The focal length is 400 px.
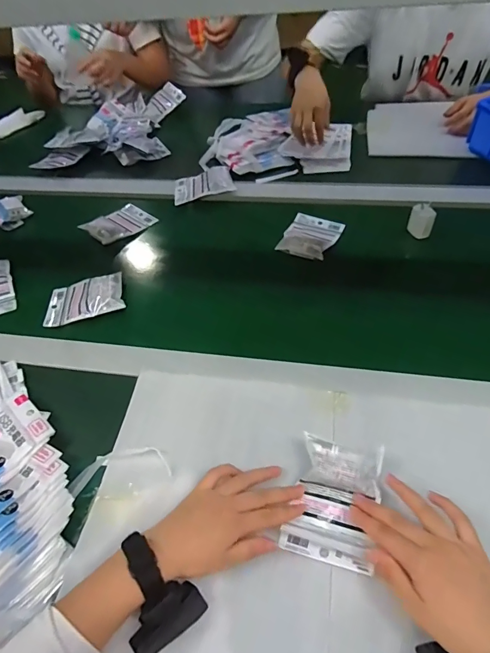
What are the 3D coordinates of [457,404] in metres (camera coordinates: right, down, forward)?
(0.272, 0.100, 0.512)

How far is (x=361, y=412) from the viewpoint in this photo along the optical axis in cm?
50.9

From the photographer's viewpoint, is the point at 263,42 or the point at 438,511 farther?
the point at 263,42

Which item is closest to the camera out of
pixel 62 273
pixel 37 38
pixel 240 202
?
pixel 240 202

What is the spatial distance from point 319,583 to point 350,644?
2.10 inches

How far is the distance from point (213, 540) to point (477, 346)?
41.8 cm

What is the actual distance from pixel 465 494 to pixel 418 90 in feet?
3.263

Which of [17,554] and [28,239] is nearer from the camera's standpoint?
[17,554]

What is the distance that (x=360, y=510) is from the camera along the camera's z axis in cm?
41.9

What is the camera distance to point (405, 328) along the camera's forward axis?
598mm

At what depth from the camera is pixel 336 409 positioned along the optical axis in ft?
1.689

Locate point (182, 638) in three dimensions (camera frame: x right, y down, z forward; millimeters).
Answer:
(-61, 301, 385)

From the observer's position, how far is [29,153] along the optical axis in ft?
3.626

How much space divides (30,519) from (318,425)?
0.348 m

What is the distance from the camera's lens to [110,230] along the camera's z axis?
0.793 meters

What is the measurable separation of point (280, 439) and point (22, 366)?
1.314 feet

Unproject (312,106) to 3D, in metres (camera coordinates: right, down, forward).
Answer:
(0.135, -0.437, 0.794)

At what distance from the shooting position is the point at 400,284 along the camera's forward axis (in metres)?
0.814

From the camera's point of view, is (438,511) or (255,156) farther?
(255,156)

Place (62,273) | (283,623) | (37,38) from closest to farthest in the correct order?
(283,623)
(62,273)
(37,38)

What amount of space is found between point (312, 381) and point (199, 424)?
16.2cm

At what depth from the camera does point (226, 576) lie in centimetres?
41.4

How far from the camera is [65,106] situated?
1316 mm
